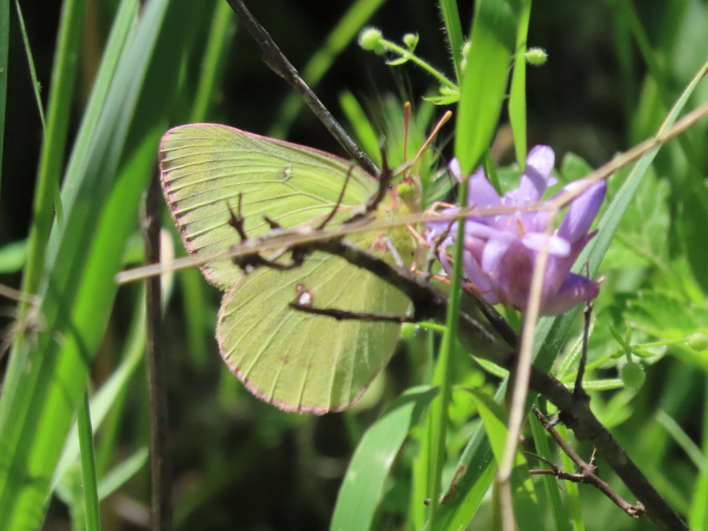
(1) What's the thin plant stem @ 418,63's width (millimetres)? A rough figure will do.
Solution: 1 mm
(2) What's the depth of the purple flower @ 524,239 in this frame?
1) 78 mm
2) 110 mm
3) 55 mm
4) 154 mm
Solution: 2)
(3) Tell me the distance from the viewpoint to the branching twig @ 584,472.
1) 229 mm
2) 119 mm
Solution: 2)
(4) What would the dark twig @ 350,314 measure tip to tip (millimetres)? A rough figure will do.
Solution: 14 mm
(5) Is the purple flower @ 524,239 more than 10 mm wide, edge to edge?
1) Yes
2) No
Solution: 1)
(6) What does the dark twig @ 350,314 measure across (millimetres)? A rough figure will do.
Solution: 1 mm
